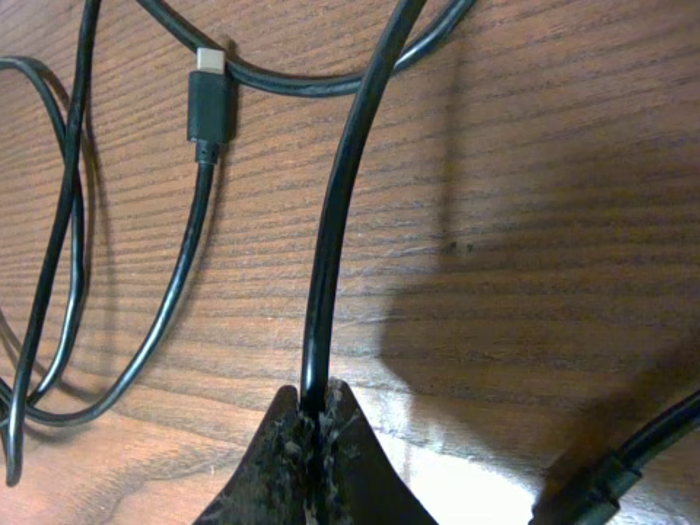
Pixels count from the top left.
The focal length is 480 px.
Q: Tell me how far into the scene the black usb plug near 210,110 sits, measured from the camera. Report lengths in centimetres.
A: 13.9 cm
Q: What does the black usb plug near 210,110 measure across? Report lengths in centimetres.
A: 1.4 cm
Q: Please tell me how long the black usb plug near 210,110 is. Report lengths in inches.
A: 1.3 in
